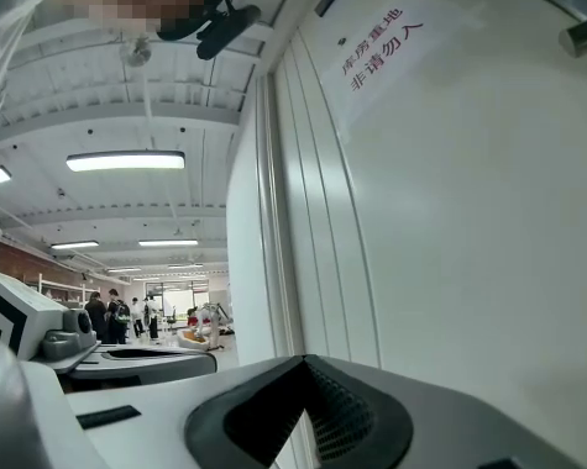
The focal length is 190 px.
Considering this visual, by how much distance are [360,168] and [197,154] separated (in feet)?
7.74

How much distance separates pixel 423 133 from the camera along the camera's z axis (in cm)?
20.8

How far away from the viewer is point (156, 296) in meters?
3.91

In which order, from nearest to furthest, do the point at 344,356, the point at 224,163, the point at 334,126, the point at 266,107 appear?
1. the point at 344,356
2. the point at 334,126
3. the point at 266,107
4. the point at 224,163

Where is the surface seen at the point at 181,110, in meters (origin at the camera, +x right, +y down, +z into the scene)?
(-1.021, -1.163, 1.462)

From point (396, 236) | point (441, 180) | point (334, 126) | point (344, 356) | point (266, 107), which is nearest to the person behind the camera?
point (441, 180)

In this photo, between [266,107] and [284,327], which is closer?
[284,327]

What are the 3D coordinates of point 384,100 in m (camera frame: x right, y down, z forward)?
(0.146, -0.230, 0.265)

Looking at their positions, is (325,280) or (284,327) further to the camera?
(284,327)

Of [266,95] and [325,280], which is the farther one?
[266,95]

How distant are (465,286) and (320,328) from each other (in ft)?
1.09

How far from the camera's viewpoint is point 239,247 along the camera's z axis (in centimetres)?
122.3

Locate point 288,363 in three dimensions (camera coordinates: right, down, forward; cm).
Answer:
(-0.4, 7.2, 8.9)

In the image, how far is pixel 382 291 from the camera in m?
0.26

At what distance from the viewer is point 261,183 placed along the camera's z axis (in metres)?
0.71

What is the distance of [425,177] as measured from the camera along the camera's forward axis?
0.21m

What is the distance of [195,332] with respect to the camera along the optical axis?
348.8 centimetres

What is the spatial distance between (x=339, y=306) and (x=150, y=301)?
209.33 inches

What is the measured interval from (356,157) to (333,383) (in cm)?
35.0

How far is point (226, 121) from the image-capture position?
1.60 meters

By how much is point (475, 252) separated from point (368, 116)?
28.1 cm

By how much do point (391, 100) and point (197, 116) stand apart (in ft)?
6.03

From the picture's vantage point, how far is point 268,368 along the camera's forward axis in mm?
83
